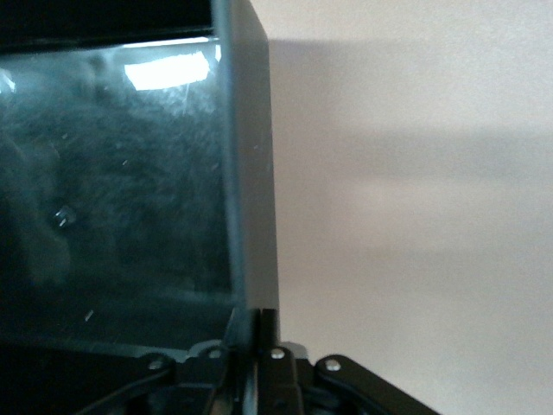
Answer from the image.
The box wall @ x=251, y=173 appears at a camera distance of 14 cm.
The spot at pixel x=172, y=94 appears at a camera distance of 22 cm.
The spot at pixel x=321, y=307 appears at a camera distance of 27 cm.
